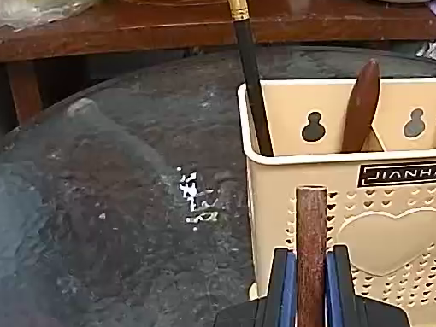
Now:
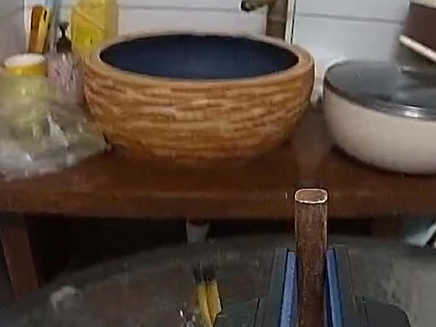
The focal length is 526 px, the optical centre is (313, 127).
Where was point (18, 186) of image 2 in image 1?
[27, 35]
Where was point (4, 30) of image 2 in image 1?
out of view
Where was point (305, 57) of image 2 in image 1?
out of view
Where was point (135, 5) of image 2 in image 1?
out of view
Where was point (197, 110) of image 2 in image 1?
out of view
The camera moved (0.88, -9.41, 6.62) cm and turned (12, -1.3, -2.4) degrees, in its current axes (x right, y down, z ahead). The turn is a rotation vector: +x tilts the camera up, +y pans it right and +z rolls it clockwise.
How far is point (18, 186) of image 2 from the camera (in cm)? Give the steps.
Same point in image 1: (27, 35)
Lens distortion: too large to triangulate
Depth ≈ 66.3 cm
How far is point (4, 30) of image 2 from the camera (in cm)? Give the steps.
Same point in image 1: out of view, so can't triangulate
Depth ≈ 87.9 cm
